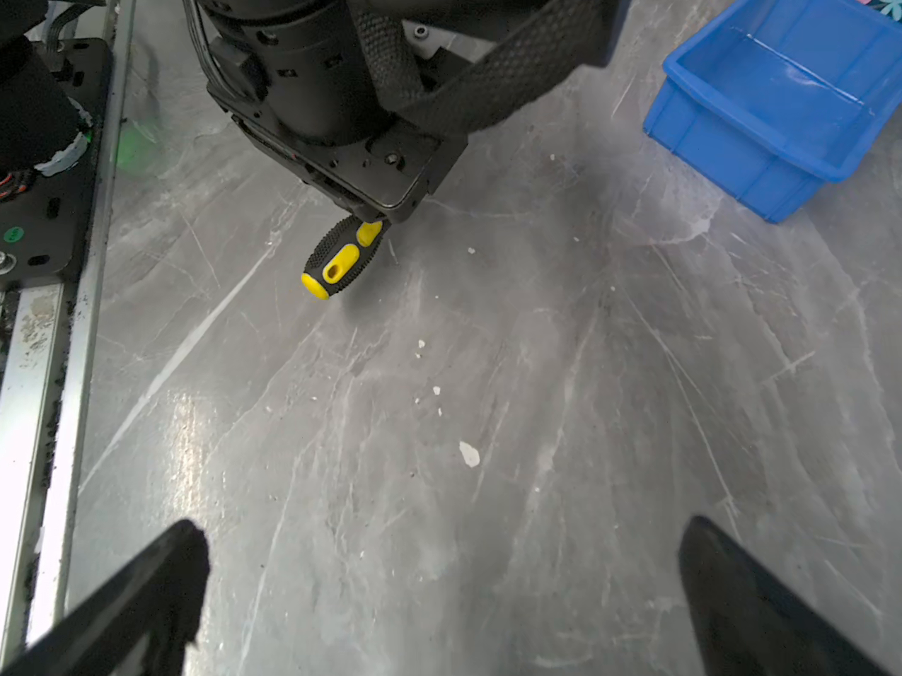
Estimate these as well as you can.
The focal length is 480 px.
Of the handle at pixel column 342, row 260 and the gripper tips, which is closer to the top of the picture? the handle at pixel column 342, row 260
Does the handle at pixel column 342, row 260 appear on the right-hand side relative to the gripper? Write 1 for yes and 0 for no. 0
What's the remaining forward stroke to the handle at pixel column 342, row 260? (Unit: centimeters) 16.6 centimeters
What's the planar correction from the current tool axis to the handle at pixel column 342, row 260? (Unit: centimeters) 4.4 centimeters to the left and 2.2 centimeters down
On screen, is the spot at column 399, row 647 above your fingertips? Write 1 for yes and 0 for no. 0
